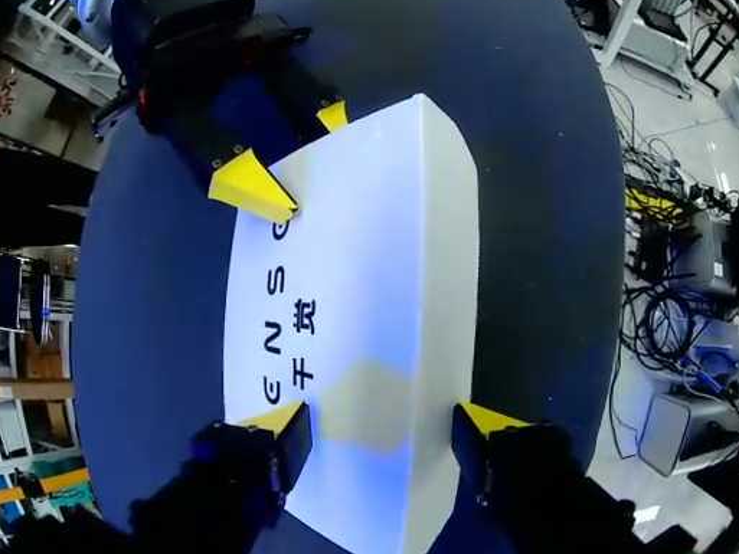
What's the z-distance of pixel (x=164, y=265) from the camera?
25.1 cm
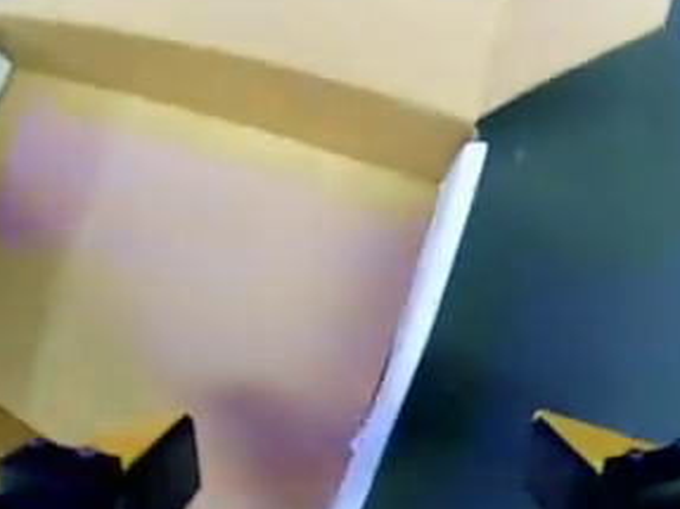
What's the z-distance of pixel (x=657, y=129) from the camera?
15.5 cm
